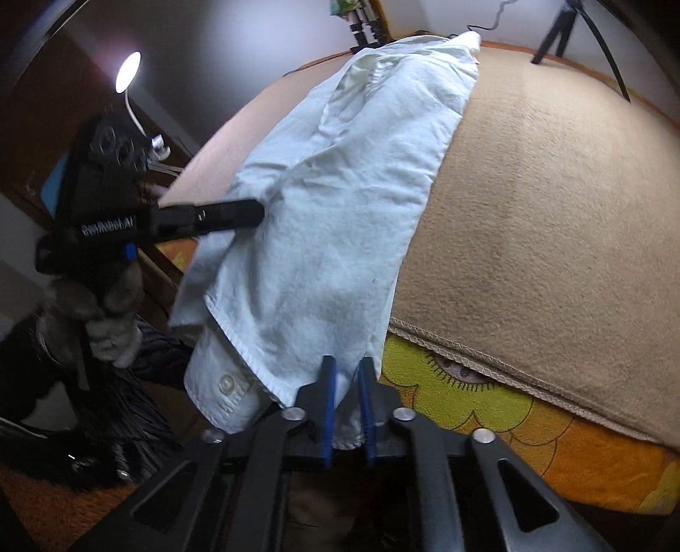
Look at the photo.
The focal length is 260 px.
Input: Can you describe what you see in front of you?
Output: A pale, folded garment with a button lies across a surface covered by a brown cloth, with a colourful orange and yellow-green patterned fabric showing underneath. My gripper's jaws are at the bottom of the view, and a gloved hand holds another black gripper on the left. A small lit lamp and some dark stand legs are visible in the background.
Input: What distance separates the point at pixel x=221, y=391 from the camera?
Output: 14.4 centimetres
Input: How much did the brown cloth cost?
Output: I can't tell the cloth's price from a photo.
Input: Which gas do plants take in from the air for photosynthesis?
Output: Carbon dioxide
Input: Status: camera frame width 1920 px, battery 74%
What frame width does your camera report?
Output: The camera reports a frame width of 1920 px.
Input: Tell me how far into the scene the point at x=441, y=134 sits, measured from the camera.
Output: 16.0 centimetres
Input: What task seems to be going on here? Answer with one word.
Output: Folding
